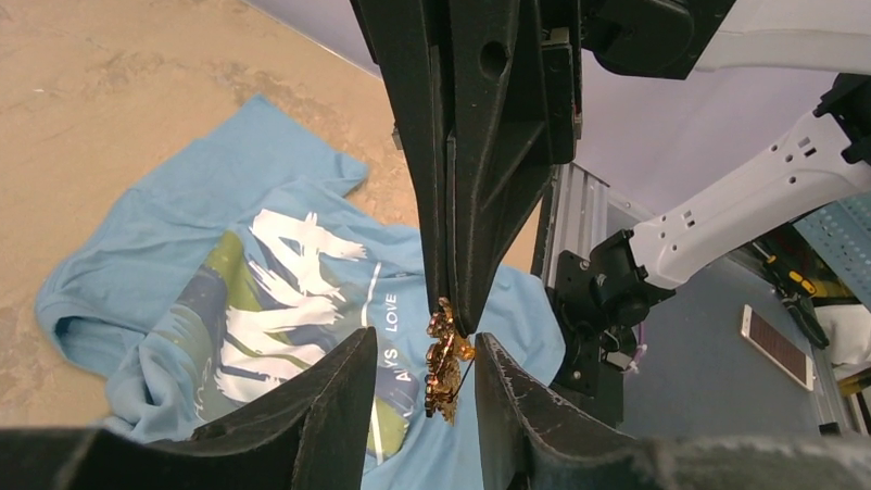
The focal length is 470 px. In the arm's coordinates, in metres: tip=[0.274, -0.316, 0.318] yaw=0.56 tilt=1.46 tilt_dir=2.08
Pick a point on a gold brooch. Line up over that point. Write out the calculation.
Gold brooch: at (446, 366)
Spot straight below the gripper: (425, 339)
Offset right in the image ≈ 0.003 m
Offset up in the image ≈ -0.012 m
Image right, in the arm's axes = (cos(yaw), sin(yaw)) = (cos(0.56), sin(0.56)) = (0.847, 0.531)
Image up, in the arm's axes = (-sin(yaw), cos(yaw)) = (-0.531, 0.847)
Move = offset right × image right + offset up × image up = 0.003 × (0.847, 0.531) + (-0.012) × (-0.531, 0.847) = (0.009, -0.009) m
New position = tip + move = (0.274, -0.316) + (0.009, -0.009) = (0.283, -0.325) m
Length of the move = √(0.009² + (-0.009)²) = 0.013 m
Lined up before moving (within 0.02 m)? 0.013 < 0.02, so yes
